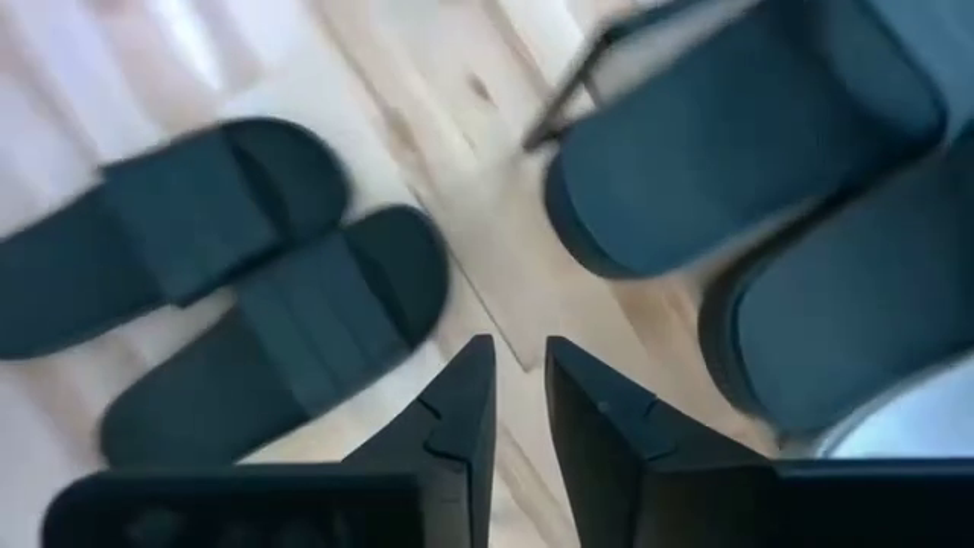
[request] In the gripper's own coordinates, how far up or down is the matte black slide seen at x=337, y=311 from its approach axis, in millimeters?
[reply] 73 mm down.
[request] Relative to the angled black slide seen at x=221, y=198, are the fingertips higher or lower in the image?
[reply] Lower.
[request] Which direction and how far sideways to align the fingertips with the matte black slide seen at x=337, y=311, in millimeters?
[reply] 99 mm to the left.
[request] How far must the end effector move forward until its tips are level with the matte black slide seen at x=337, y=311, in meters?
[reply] 0.184 m.
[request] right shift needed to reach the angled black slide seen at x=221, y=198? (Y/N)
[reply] N.
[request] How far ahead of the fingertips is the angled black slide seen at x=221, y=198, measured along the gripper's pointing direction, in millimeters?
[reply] 204 mm.
